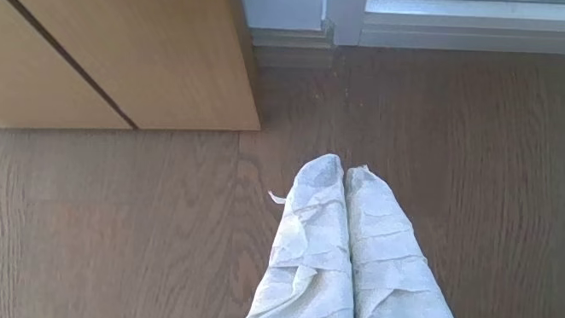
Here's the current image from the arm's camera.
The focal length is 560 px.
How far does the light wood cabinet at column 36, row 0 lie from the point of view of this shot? The light wood cabinet at column 36, row 0 sits about 17.1 inches away.
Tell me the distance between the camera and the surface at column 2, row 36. Around 19.3 inches.
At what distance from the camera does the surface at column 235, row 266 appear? 28.0 inches from the camera.
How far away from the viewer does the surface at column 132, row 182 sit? The surface at column 132, row 182 sits about 29.1 inches away.
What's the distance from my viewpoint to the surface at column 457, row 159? 29.4 inches, roughly.
